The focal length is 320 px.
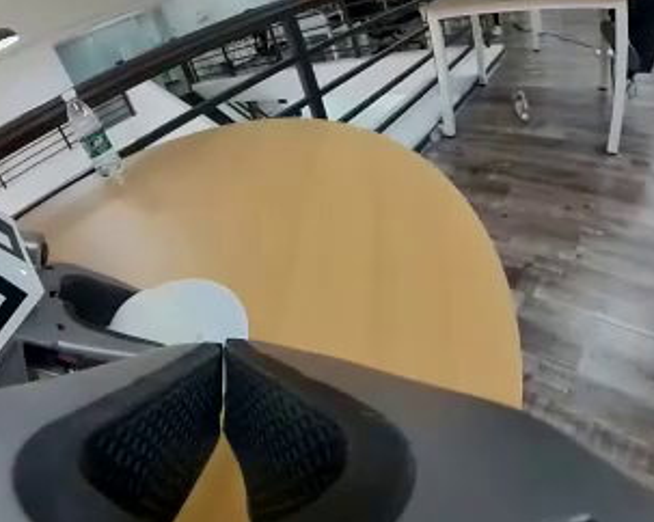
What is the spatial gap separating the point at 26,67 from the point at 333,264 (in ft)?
22.463

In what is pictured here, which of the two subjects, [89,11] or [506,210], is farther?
[89,11]

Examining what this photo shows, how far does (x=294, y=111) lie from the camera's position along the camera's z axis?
1.226 meters

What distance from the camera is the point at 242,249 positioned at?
1.148 ft

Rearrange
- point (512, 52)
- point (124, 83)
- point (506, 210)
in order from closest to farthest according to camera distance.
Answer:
point (124, 83) → point (506, 210) → point (512, 52)

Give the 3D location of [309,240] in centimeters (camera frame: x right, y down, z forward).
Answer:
(-1.7, -2.0, 33.8)

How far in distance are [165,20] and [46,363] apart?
735.5 centimetres

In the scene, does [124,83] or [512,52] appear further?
[512,52]

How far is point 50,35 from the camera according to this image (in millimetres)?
3445

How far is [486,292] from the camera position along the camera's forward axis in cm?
25.2

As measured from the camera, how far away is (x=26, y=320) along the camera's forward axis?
0.464ft

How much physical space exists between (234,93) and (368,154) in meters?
0.792

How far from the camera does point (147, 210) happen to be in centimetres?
47.2

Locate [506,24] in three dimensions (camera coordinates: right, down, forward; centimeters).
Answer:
(251.6, -279.5, 346.7)

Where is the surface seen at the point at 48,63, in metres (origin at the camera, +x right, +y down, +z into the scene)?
(-4.871, -3.387, 3.673)

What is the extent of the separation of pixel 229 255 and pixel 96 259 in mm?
228

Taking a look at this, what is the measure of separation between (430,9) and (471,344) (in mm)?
1840

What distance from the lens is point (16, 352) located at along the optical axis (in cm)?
12.9

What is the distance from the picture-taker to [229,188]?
1.509 ft

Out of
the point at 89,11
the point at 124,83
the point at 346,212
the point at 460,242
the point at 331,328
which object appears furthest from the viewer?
the point at 89,11

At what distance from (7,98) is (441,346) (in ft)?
22.850

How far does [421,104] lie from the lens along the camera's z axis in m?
1.986

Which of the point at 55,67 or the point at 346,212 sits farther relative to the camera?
the point at 55,67
